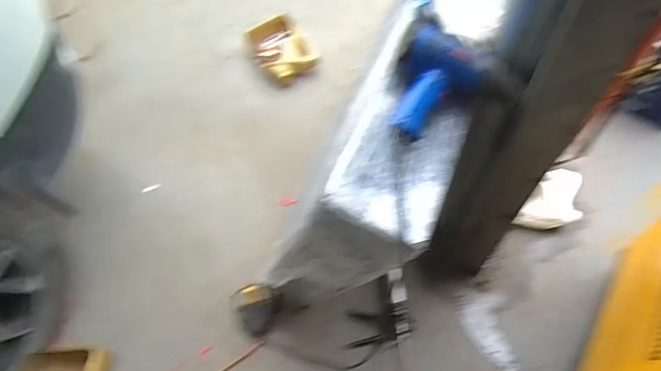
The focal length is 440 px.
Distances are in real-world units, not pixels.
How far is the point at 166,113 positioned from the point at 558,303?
146.7cm

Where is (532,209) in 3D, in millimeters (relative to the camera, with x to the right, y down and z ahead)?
(652, 77, 1371)

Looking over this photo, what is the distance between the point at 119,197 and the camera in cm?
142.6

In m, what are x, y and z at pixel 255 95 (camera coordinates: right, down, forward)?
(-0.299, -0.361, 1.791)

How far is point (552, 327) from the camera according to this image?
3.988 ft

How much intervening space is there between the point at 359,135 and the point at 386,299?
27.26 inches

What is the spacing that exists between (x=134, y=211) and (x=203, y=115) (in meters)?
0.451

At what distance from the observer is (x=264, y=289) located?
1.295 m

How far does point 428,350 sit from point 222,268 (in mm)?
678

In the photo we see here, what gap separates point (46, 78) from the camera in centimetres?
122.9

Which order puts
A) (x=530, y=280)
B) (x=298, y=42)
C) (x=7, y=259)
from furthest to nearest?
(x=298, y=42)
(x=530, y=280)
(x=7, y=259)

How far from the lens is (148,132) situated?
1562 mm

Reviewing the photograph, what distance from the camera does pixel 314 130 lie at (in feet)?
5.504

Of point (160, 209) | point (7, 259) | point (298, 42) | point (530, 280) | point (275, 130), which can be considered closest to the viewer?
point (7, 259)

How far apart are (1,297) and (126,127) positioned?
0.636 m

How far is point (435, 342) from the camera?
1224 millimetres

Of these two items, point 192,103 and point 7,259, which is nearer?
point 7,259

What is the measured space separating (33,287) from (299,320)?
0.717 meters

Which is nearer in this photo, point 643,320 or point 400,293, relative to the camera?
point 643,320

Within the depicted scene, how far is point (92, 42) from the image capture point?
72.69 inches

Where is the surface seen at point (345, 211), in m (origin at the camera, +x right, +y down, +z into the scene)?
(0.024, 0.039, 0.655)

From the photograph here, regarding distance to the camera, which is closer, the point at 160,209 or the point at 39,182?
the point at 39,182

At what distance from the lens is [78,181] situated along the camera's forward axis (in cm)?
133.2
